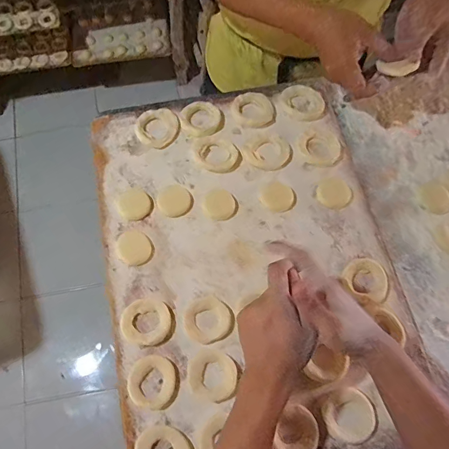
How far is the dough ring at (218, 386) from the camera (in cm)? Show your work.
Opposite edges: (213, 349), (214, 402)
Actual size: about 7.2 cm
Apparent size = sqrt((214 - 213)^2 + (402 - 349)^2) = 53 px
Focal length: about 370 px
Depth = focal length * actual size / apparent size = 370 * 7.2 / 53 = 50.3 cm
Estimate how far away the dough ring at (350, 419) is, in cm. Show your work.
Opposite edges: (350, 387), (350, 445)
Actual size: about 7.6 cm
Apparent size = 445 - 387 = 58 px
Depth = focal length * actual size / apparent size = 370 * 7.6 / 58 = 48.5 cm
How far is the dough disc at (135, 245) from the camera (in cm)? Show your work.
Opposite edges: (115, 248), (154, 248)
Actual size: about 5.9 cm
Apparent size = 154 - 115 = 39 px
Depth = focal length * actual size / apparent size = 370 * 5.9 / 39 = 56.0 cm
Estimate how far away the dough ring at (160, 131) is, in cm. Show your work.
Opposite edges: (134, 128), (180, 128)
Actual size: about 7.8 cm
Apparent size = 180 - 134 = 46 px
Depth = focal length * actual size / apparent size = 370 * 7.8 / 46 = 62.7 cm
